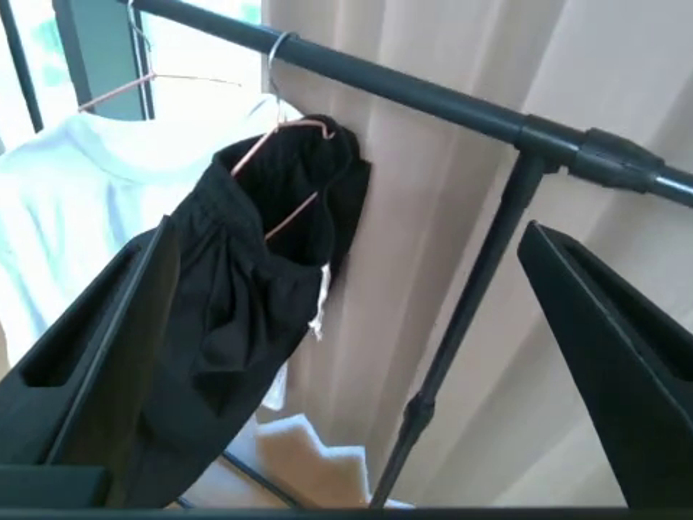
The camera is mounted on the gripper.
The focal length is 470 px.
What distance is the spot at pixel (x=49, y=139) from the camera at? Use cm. 53.3
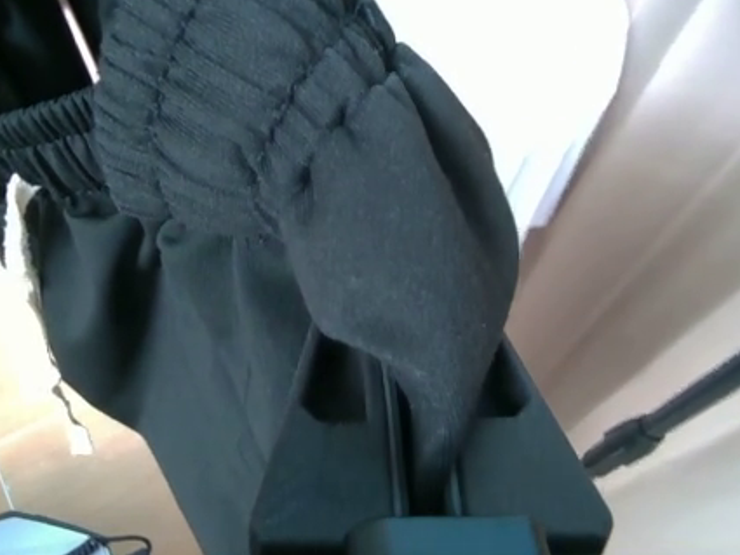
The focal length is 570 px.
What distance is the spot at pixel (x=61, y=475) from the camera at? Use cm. 107.6
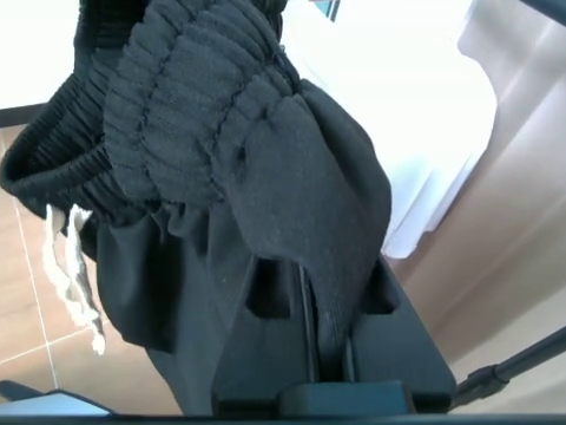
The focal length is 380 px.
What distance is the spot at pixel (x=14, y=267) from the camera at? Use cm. 121.5
